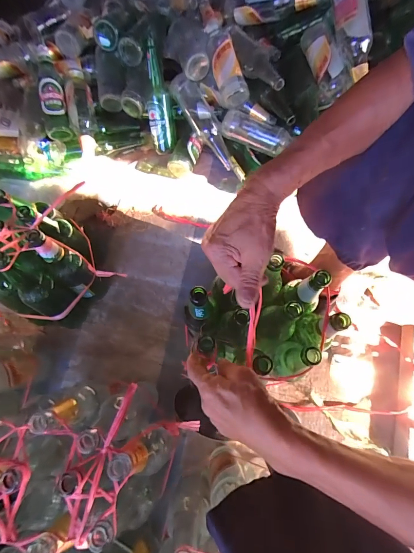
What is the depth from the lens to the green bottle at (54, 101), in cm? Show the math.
Edge pixels: (43, 60), (62, 141)
Physical size across the line of sight ≈ 22.3 cm
Apparent size = √((62 - 43)² + (141 - 60)²) = 83 px
Focal length ≈ 290 px
Distance from the camera = focal length · physical size / apparent size = 290 · 22.3 / 83 = 77.9 cm
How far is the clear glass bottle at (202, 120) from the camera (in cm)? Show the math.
Edge pixels: (176, 76), (240, 181)
Physical size across the line of sight ≈ 33.2 cm
Apparent size = √((240 - 176)² + (181 - 76)²) = 123 px
Distance from the camera = focal length · physical size / apparent size = 290 · 33.2 / 123 = 78.3 cm
